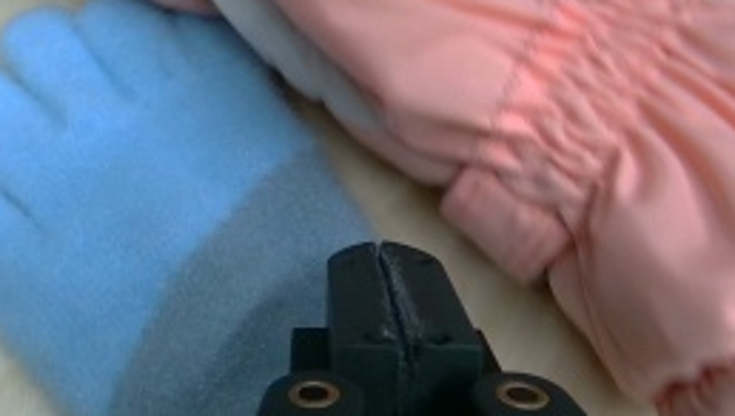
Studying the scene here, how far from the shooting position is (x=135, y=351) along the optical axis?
11.4cm

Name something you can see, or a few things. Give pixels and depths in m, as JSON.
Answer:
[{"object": "blue glove", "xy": [135, 269], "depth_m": 0.122}]

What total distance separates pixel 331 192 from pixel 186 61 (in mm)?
49

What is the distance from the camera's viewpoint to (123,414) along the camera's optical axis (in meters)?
0.11

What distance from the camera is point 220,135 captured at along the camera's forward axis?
0.14 metres

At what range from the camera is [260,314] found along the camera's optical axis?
0.399 feet

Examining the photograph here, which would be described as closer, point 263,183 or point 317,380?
point 317,380

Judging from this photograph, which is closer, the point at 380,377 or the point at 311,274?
the point at 380,377

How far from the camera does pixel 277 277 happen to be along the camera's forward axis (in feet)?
0.41

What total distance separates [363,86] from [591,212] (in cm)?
4.4

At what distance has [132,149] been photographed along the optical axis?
0.14m

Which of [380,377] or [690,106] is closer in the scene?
[380,377]

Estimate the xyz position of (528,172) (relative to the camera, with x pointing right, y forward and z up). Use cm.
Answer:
(2.6, 10.5, 0.6)

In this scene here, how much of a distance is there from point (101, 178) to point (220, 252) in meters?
0.03

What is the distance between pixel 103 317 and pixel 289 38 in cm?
6.5

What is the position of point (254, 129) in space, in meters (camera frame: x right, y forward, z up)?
(-0.026, 0.142, 0.018)

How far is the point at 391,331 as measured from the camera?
79 mm

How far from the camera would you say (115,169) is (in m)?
0.13
